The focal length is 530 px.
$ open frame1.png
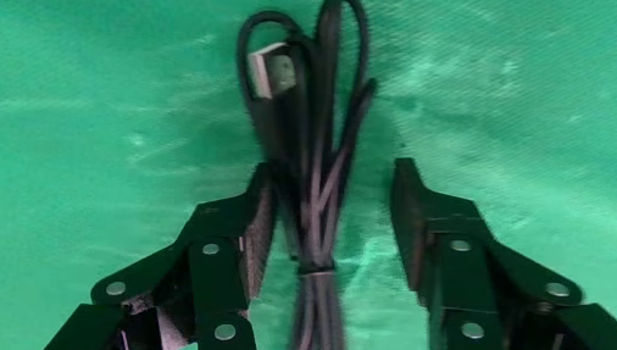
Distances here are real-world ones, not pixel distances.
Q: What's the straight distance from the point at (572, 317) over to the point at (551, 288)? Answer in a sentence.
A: The distance from the point at (572, 317) to the point at (551, 288) is 0.9cm.
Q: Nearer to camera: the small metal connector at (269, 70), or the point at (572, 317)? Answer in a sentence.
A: The nearer to the camera, of the small metal connector at (269, 70) and the point at (572, 317), is the point at (572, 317).
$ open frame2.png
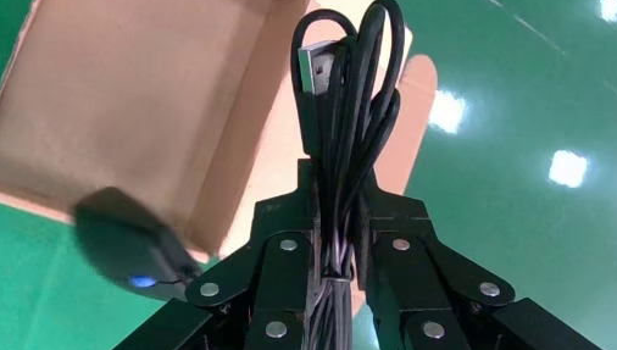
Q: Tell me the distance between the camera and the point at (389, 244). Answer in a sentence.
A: Relative to the camera, the point at (389, 244) sits at a depth of 11.5cm.
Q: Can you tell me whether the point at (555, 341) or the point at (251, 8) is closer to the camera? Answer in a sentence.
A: In the depth comparison of the point at (555, 341) and the point at (251, 8), the closer one is the point at (555, 341).
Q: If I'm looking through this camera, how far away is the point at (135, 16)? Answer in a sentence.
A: The point at (135, 16) is at a depth of 40.7cm.
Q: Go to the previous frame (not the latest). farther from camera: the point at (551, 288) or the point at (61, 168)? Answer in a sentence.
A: Between the point at (551, 288) and the point at (61, 168), the one lying at greater depth is the point at (61, 168).
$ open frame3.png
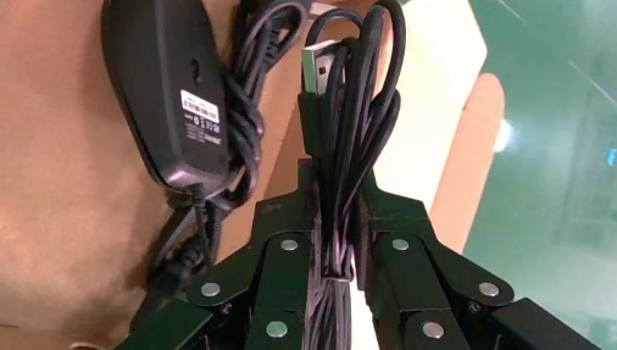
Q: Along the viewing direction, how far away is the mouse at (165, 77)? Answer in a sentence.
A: By my estimate, the mouse at (165, 77) is 21.3cm from the camera.
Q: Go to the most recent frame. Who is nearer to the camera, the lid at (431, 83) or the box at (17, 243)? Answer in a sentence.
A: Of the lid at (431, 83) and the box at (17, 243), the lower depth value goes to the box.
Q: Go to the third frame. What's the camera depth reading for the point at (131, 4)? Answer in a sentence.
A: The point at (131, 4) is at a depth of 22.2cm.
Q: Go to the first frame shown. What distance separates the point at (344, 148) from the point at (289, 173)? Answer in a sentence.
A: The point at (344, 148) and the point at (289, 173) sit about 1.8cm from each other.
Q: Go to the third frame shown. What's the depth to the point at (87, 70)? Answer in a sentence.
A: The picture puts the point at (87, 70) at a depth of 24.3cm.
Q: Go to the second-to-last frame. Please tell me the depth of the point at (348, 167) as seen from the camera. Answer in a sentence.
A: The z-distance from the camera to the point at (348, 167) is 14.0cm.
